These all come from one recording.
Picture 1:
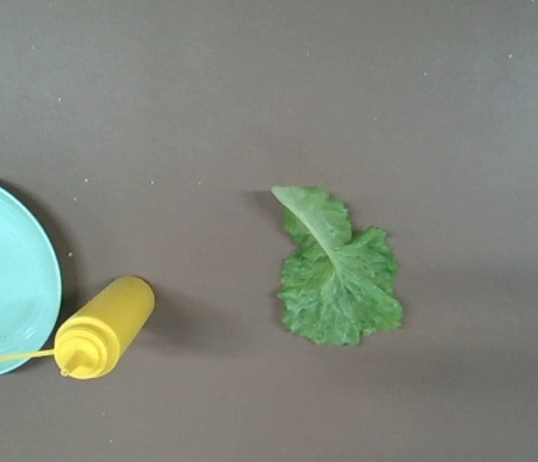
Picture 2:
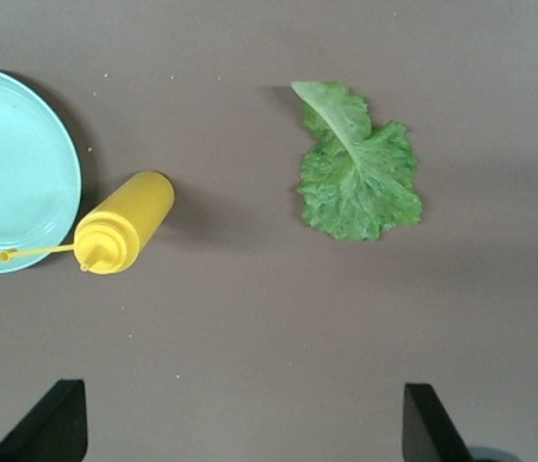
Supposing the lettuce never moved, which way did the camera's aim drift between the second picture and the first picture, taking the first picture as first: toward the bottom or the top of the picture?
The bottom
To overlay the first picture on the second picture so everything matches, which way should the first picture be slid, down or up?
Up
